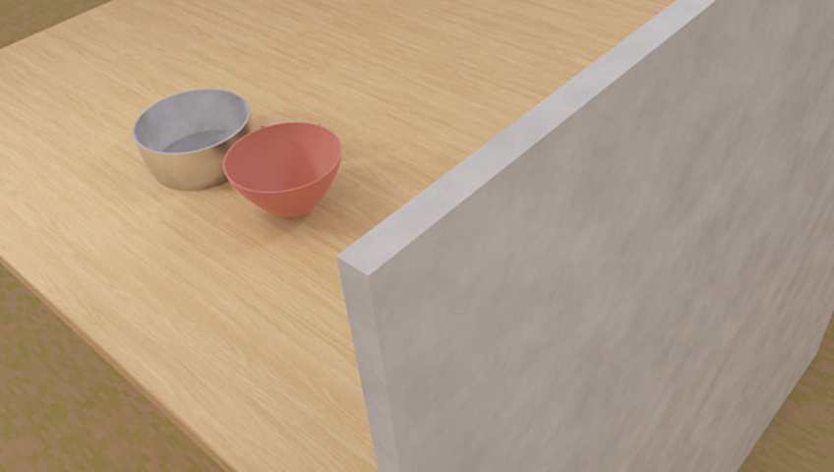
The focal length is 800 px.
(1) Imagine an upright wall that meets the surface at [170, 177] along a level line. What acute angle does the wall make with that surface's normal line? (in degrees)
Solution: 82
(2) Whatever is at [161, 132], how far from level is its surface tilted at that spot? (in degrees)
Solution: 82
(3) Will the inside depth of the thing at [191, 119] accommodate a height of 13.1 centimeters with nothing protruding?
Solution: no
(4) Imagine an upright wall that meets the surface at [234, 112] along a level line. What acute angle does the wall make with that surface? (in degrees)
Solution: 6
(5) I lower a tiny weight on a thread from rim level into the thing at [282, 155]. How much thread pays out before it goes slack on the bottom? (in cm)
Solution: 7.7
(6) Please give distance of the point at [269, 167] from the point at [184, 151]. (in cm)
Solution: 17.6
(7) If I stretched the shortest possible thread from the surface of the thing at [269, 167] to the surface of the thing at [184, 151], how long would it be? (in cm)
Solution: 2.9
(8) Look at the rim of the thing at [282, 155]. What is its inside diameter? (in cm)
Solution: 15.0
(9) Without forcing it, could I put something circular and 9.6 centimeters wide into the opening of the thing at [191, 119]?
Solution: yes
